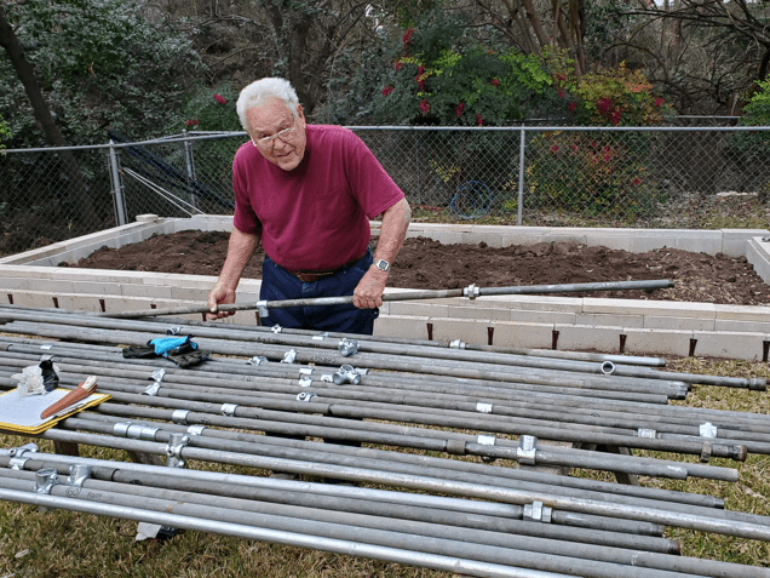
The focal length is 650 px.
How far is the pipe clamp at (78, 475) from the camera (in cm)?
193.8
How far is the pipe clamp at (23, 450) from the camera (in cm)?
208.7
